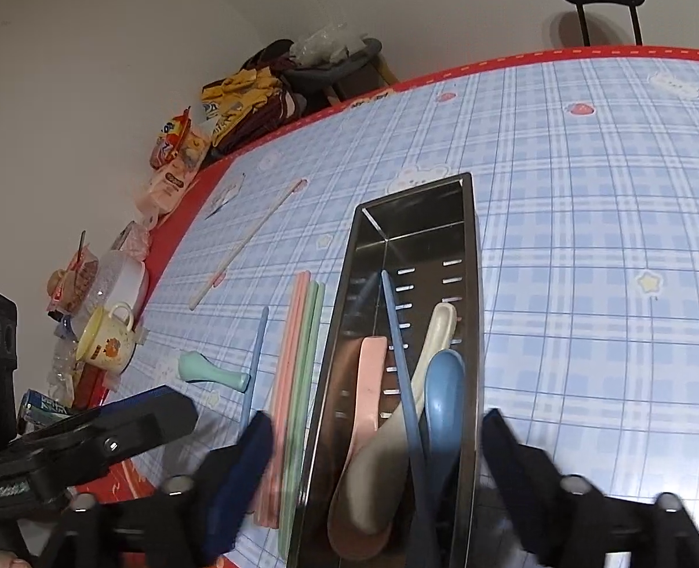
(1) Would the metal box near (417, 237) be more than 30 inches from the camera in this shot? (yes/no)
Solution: No.
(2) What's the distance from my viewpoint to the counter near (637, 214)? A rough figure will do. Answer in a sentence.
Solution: The picture puts the counter near (637, 214) at a depth of 7 inches.
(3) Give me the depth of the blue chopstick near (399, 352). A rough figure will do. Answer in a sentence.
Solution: Along the camera's viewing axis, the blue chopstick near (399, 352) is 9 inches out.
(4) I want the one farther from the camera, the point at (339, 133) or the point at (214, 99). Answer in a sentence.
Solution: Measured from the camera, the farther of the point at (339, 133) and the point at (214, 99) is the point at (214, 99).
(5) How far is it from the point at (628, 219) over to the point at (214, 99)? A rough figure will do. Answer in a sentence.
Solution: The point at (214, 99) lies at a distance from the point at (628, 219) of about 46 inches.
